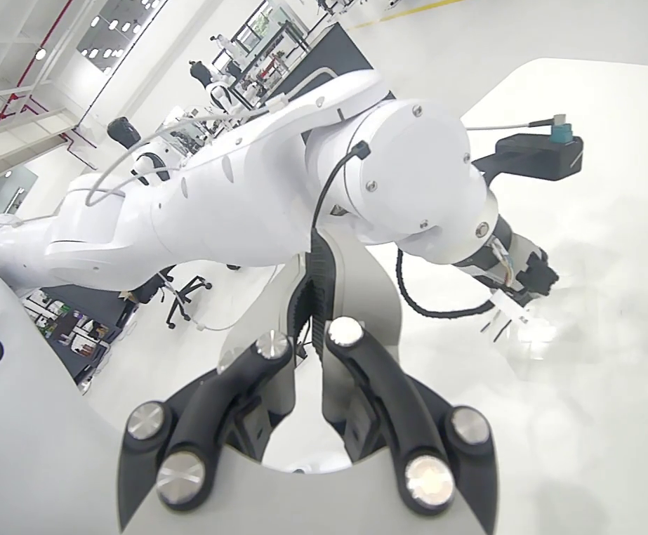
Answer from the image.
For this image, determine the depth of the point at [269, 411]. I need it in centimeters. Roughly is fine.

approximately 9 cm

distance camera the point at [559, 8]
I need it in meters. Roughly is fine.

approximately 1.94 m

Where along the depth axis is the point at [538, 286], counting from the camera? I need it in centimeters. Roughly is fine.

approximately 29 cm

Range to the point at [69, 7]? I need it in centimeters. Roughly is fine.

approximately 439 cm

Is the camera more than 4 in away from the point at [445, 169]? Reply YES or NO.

YES

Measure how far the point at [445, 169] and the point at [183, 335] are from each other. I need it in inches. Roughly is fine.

approximately 114 in

